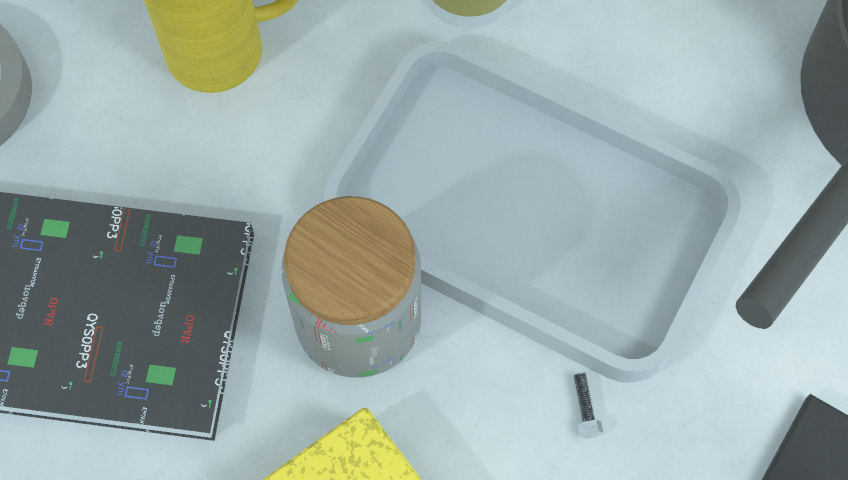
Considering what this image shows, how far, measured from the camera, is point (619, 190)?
0.873 metres

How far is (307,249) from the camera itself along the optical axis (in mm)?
743

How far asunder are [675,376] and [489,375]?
0.113m

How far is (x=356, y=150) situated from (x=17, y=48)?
23.3 centimetres

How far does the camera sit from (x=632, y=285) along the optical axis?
84.9 cm

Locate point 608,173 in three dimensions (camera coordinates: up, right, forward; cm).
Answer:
(4.3, 11.8, 87.8)

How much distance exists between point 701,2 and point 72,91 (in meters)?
0.426

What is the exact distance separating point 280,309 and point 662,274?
0.238 metres

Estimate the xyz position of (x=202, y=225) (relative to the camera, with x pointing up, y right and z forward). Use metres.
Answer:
(0.009, -0.137, 0.846)

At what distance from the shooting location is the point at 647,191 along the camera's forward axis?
873 mm

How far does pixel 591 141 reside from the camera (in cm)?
88.6

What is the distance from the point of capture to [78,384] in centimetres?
80.8

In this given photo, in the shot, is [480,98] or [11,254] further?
[480,98]

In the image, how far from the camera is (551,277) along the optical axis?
85.1cm

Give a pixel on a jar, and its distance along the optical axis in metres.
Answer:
(353, 286), 0.735 metres

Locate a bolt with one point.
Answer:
[586, 409]

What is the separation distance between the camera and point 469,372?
2.727 feet
